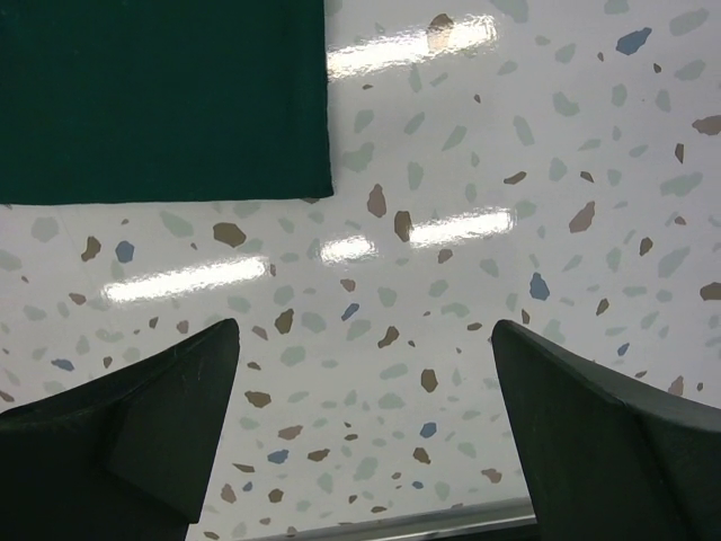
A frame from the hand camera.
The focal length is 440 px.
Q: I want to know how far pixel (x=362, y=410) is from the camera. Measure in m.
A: I'd estimate 0.338 metres.
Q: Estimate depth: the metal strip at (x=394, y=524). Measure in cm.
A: It's roughly 38.2 centimetres from the lens.
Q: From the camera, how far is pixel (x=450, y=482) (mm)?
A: It's 366 millimetres away.
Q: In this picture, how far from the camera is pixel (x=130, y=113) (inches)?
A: Looks like 10.1 inches.
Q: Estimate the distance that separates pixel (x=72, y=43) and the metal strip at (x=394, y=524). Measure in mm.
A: Estimated: 415 millimetres.
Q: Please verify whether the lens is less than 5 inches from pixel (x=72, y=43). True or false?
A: false
